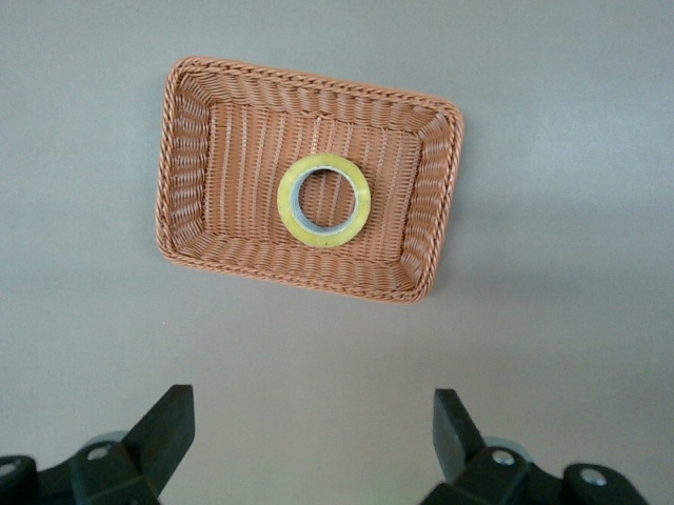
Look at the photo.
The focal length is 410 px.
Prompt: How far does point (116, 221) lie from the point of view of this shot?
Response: Roughly 55.7 centimeters

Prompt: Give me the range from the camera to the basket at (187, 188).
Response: Roughly 52.1 centimeters

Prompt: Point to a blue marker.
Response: No blue marker visible

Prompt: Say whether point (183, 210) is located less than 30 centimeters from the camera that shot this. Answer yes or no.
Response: No

